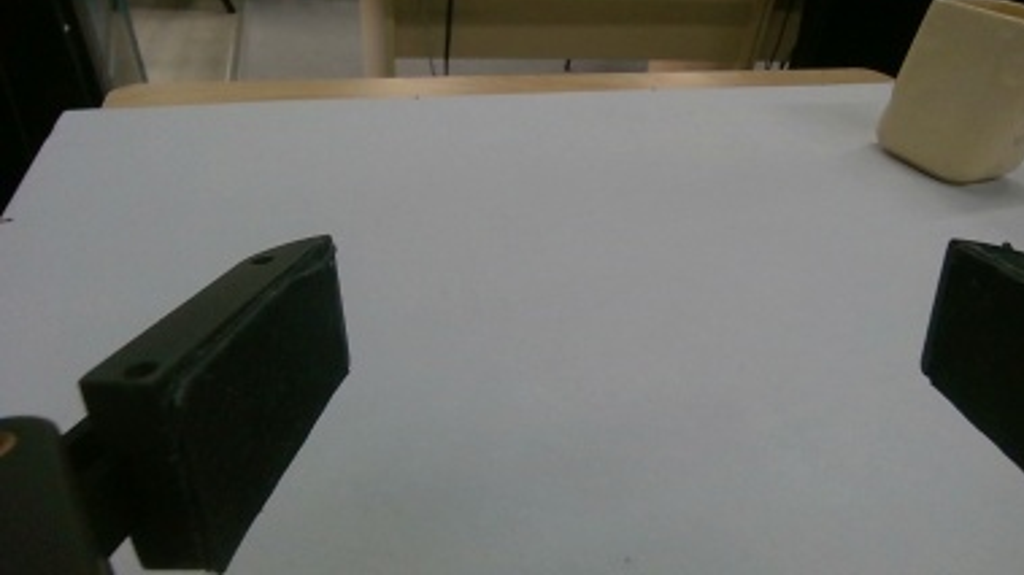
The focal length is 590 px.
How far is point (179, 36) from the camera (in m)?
2.474
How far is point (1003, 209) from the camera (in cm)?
38.9
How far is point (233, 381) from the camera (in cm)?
6.4
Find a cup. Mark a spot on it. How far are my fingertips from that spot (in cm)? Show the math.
Where the fingertips would meet: at (625, 261), depth ≈ 11.2 cm
Cup: at (1001, 52), depth ≈ 36.5 cm
Ahead = object depth - fingertip depth = 36.5 - 11.2 = 25.3 cm
Right of the fingertips ≈ 25.9 cm
Down from the fingertips ≈ -12.7 cm
Straight-line distance = √(ahead² + right² + down²) = √(25.3² + 25.9² + (-12.7)²) = 38.4 cm
